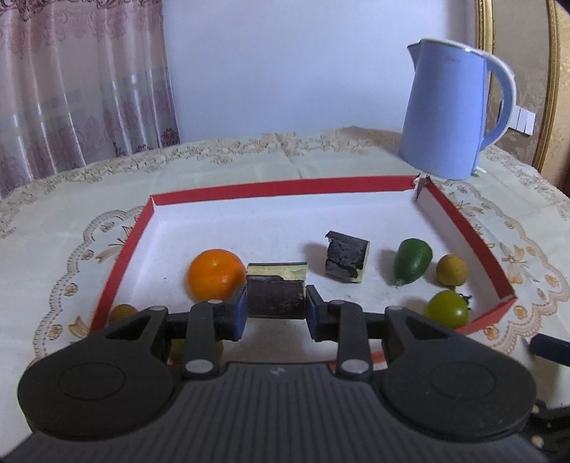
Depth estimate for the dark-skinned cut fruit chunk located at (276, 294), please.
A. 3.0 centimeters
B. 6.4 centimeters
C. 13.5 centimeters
C. 13.5 centimeters

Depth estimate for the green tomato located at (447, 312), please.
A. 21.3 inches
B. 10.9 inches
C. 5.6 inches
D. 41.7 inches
C. 5.6 inches

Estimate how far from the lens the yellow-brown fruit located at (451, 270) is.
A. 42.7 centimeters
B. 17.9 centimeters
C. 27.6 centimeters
B. 17.9 centimeters

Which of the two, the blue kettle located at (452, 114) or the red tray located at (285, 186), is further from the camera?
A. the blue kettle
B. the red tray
A. the blue kettle

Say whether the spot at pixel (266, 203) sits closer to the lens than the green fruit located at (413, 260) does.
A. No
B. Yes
A. No

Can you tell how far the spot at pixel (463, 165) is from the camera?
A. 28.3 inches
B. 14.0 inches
B. 14.0 inches

